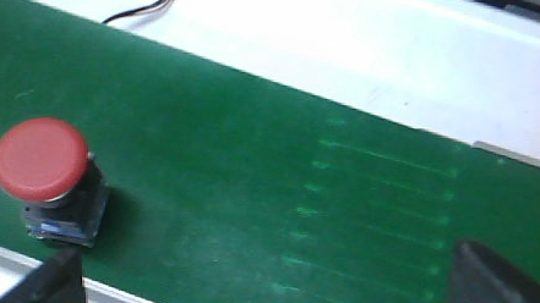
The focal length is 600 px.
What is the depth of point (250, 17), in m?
0.471
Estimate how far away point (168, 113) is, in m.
0.350
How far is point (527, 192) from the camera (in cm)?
34.3
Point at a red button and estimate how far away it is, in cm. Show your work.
Location: (41, 158)
Edges: (40, 117), (40, 200)
Apparent size = 200 − 117 = 83 px
Actual size ≈ 3.8 cm
Distance from the camera = focal length × actual size ÷ apparent size = 600 × 3.8 ÷ 83 = 27.5 cm
